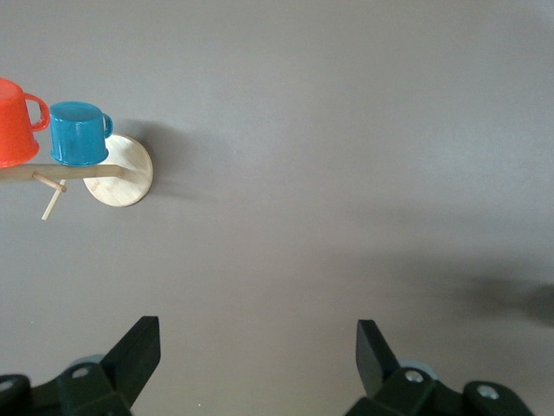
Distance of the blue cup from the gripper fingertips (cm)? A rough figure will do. 43
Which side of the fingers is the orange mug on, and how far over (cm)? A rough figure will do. left: 26
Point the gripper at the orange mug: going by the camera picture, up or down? up
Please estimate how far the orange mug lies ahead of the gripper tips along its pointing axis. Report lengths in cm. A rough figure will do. 19
